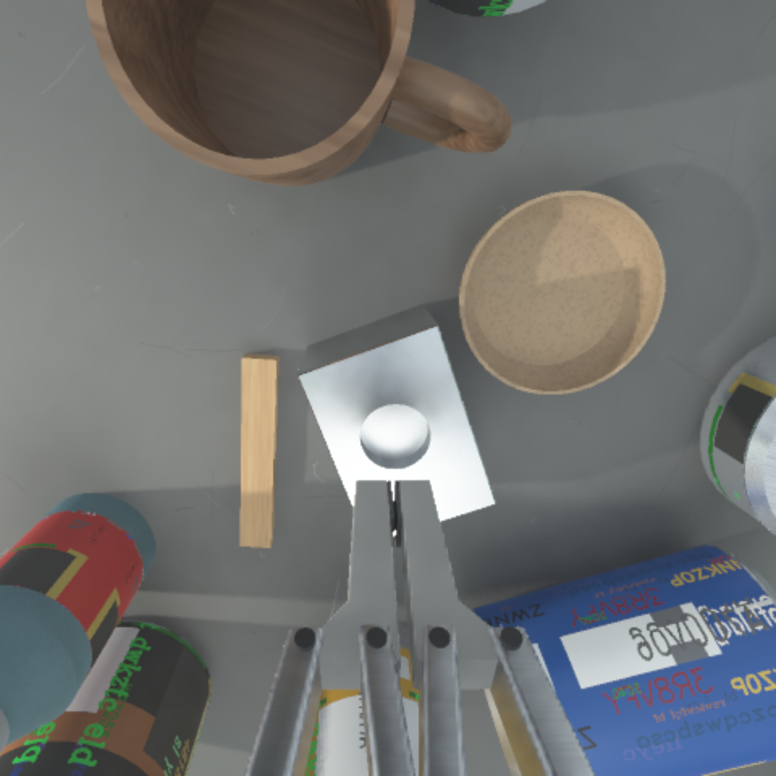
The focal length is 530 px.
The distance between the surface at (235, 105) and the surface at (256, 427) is 12 cm.
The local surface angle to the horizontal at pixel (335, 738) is 90 degrees.
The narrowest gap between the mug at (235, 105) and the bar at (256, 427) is 6 cm.
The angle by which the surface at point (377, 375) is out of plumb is 90 degrees.
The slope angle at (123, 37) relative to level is 90 degrees.
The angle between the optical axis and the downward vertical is 18 degrees.
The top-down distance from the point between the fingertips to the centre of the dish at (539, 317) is 8 cm.
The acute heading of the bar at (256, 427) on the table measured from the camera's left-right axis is 85 degrees.
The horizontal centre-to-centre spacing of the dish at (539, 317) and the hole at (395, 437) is 7 cm.
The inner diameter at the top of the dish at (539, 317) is 7 cm.
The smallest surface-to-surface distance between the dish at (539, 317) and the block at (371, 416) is 1 cm.
